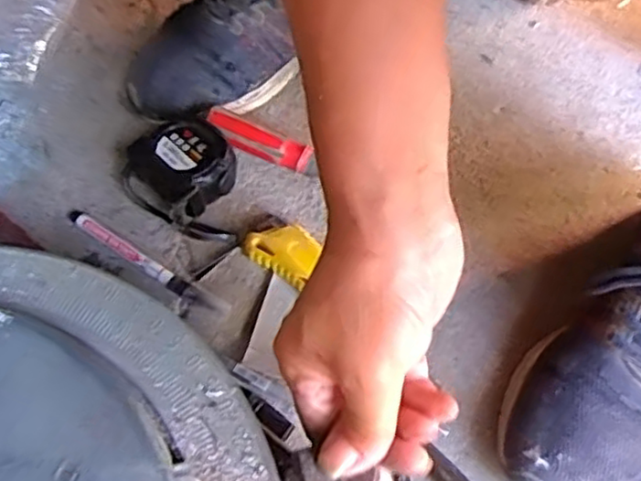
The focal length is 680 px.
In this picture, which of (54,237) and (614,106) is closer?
(54,237)

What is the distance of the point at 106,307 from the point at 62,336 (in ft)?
0.106

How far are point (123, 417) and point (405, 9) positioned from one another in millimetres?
226

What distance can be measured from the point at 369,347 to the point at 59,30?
440mm

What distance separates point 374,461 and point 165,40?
0.383 metres

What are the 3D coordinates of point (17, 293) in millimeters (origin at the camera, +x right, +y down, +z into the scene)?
(-166, 29, 375)

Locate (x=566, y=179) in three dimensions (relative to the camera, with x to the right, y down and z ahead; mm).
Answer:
(195, -48, 535)

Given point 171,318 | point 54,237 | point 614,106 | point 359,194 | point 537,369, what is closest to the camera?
point 359,194

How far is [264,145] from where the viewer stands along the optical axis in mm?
521

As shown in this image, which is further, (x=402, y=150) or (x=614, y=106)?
(x=614, y=106)

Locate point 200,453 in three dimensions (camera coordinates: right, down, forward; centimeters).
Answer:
(-5.9, 10.4, 33.3)

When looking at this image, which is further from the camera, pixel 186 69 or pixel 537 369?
pixel 186 69

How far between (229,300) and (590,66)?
15.09 inches

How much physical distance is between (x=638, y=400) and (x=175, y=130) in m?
0.353

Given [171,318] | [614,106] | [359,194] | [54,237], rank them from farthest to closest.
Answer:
1. [614,106]
2. [54,237]
3. [171,318]
4. [359,194]

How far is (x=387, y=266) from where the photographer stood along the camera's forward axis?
0.289 m

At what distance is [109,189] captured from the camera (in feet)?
1.703

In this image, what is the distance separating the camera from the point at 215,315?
1.514 ft

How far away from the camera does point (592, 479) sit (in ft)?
1.226

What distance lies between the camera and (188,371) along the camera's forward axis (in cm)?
35.4

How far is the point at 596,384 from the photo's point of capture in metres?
0.384

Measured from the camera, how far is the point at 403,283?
0.292 metres

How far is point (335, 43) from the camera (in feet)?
0.941
